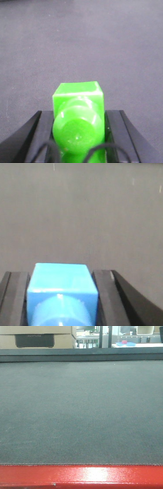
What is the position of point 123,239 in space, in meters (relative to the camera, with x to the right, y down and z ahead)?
(0.116, -0.013, 0.611)

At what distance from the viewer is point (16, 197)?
691mm

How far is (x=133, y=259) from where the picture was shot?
56.9cm

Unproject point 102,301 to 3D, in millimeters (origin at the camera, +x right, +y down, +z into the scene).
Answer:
(9, 24, 95)

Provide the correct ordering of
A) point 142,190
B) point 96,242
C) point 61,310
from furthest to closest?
point 142,190, point 96,242, point 61,310

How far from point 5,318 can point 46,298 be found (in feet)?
0.062

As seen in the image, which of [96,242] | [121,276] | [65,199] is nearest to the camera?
[121,276]

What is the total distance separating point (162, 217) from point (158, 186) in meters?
0.173

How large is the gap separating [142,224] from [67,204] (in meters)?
0.236

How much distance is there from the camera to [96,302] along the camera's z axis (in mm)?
96

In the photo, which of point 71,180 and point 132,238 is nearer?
point 132,238

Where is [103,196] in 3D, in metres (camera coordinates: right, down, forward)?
(0.076, -0.164, 0.734)

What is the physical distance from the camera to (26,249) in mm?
550

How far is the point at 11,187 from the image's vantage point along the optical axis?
2.376 feet

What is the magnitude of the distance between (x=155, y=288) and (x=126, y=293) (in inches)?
17.93

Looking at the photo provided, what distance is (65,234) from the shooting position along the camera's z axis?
59.9 centimetres

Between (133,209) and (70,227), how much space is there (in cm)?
22.4

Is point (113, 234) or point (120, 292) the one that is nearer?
point (120, 292)

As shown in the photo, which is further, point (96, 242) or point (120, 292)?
point (96, 242)

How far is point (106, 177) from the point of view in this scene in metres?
0.815

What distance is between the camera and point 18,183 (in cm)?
74.0

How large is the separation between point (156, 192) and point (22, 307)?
30.62 inches

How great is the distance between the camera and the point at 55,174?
0.801 m
